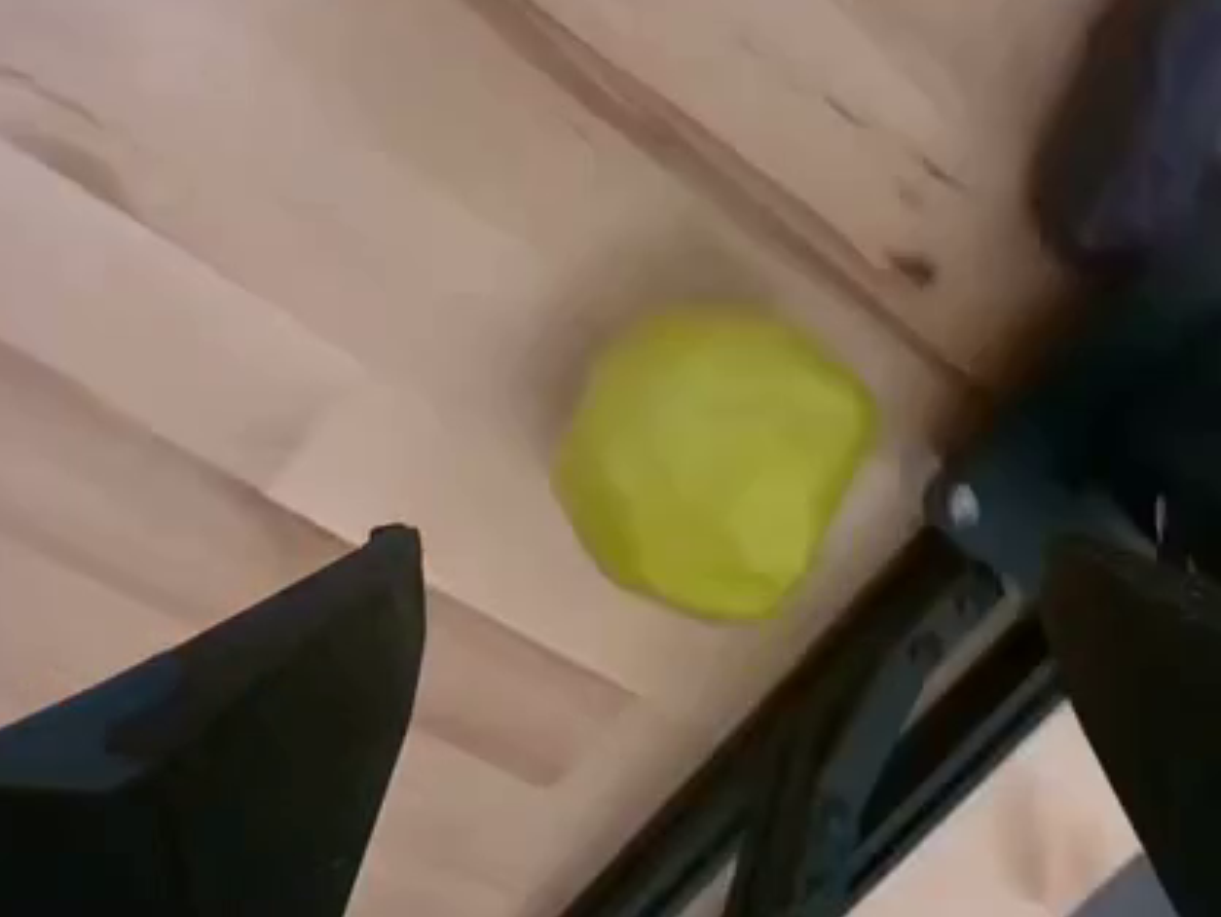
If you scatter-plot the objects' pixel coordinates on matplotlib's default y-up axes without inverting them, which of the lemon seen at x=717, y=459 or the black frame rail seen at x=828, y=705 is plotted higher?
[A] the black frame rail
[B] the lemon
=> A
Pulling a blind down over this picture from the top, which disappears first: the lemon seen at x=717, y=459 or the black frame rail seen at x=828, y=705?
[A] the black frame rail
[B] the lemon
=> B
